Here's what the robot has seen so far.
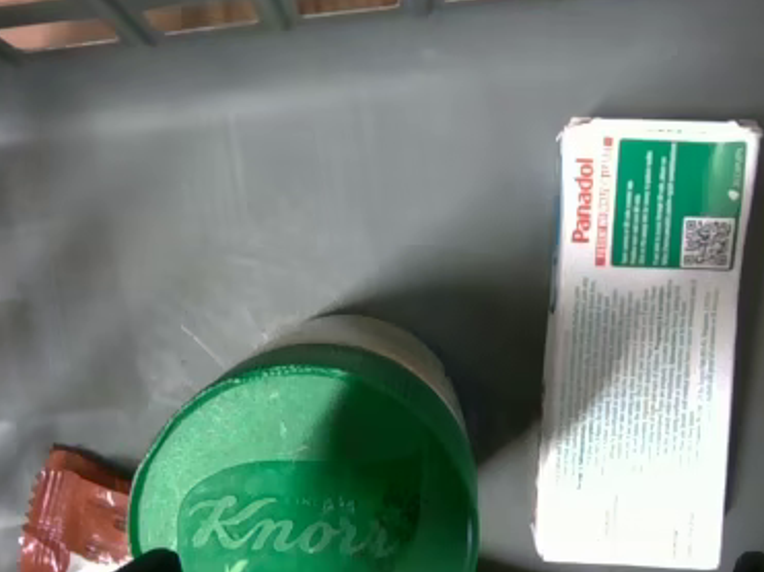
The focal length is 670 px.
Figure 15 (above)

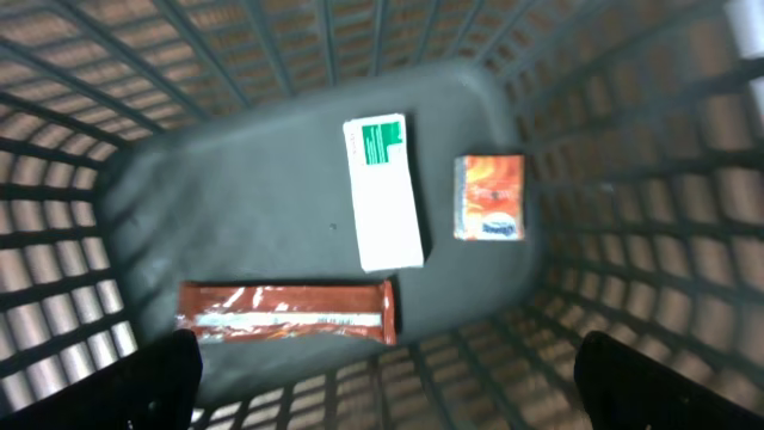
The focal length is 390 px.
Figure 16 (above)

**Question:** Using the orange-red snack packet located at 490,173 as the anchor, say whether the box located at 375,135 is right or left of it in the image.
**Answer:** Left

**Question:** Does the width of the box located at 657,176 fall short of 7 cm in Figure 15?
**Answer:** Yes

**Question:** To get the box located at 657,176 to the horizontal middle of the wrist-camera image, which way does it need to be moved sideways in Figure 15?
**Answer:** Left

